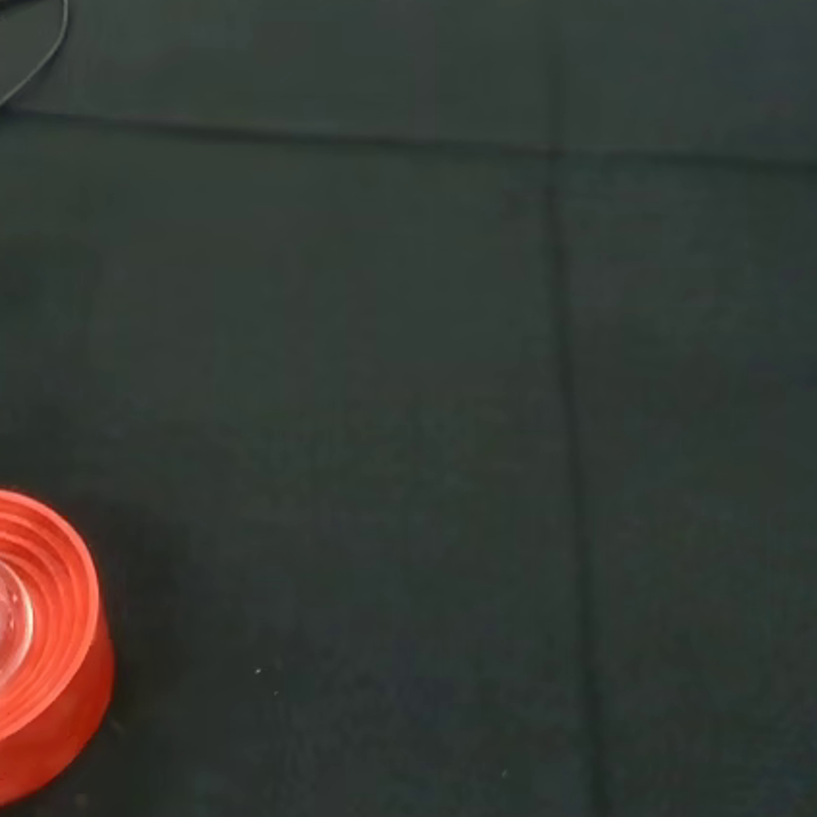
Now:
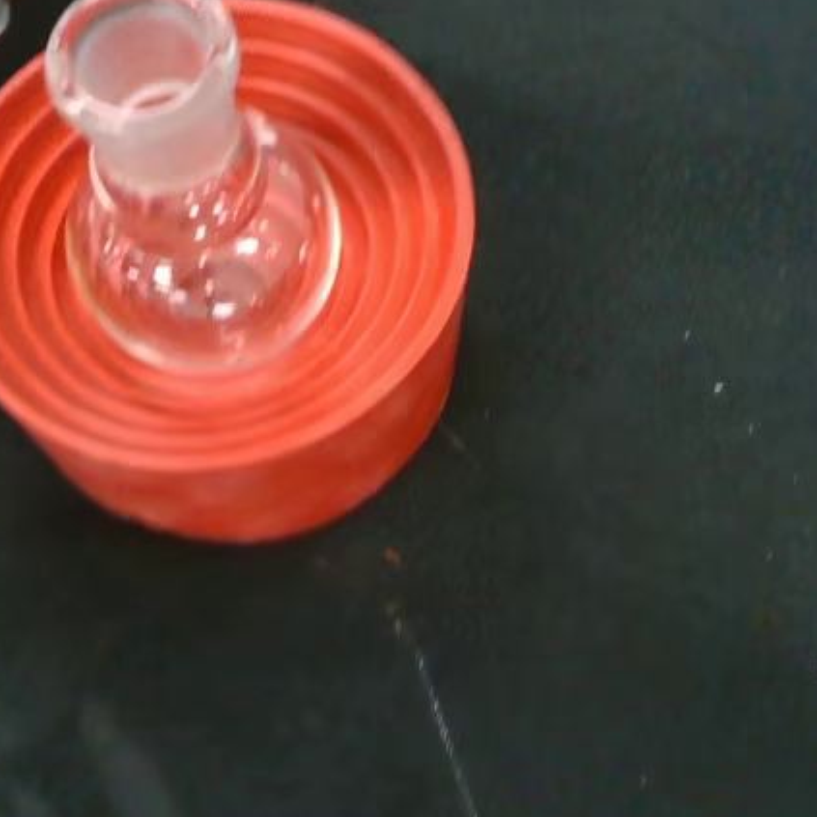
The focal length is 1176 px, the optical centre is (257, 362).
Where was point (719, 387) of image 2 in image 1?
[258, 670]
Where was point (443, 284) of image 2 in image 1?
[85, 635]
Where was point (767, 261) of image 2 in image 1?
[284, 597]
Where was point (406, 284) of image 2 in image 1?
[68, 637]
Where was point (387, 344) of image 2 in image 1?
[58, 671]
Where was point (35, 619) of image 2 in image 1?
out of view
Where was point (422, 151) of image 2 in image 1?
[73, 563]
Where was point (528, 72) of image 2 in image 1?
[150, 500]
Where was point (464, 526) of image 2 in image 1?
[123, 775]
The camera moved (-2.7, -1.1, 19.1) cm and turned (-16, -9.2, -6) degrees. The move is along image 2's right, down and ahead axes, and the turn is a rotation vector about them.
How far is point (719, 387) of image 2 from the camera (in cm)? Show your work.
Same point in image 1: (258, 670)
Lens distortion: small
Without the rotation = (258, 670) rotated by (16, 9.2, 6) degrees = (432, 345)
Shift in x = 432 - 719 = -287 px
Pixels from centre = 432 - 257 = 175 px
Depth = (focal length × move right - pixels from centre × move ahead) / shift = (1176 × (-2.7) - 175 × 19.1) / (-287) = (-3175.2 - 3342.5) / (-287) = -6517.7 / (-287) = 22.7 cm
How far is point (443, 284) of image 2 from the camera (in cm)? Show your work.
Same point in image 1: (85, 635)
Lens distortion: small
Without the rotation = (85, 635) rotated by (16, 9.2, 6) degrees = (268, 292)
Shift in x = 268 - 443 = -175 px
Pixels from centre = 268 - 257 = 11 px
Depth = (focal length × move right - pixels from centre × move ahead) / shift = (1176 × (-2.7) - 11 × 19.1) / (-175) = (-3175.2 - 210.1) / (-175) = -3385.3 / (-175) = 19.3 cm
